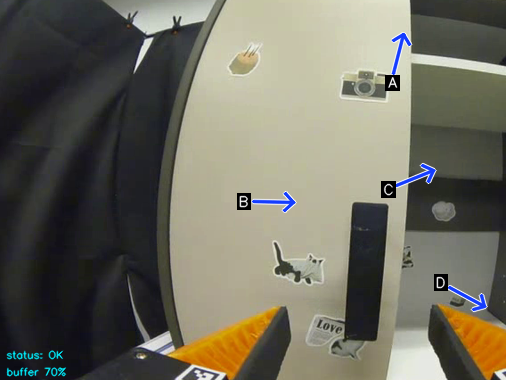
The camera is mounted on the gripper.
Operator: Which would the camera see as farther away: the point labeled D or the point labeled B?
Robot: It would be the point labeled D.
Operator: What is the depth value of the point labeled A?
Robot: 23.6 cm, roughly.
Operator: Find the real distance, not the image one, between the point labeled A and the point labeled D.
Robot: It comes to 63.1 cm.
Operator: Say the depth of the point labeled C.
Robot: It's 48.9 cm away.
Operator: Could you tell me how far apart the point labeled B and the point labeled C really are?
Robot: Approximately 39.5 cm.
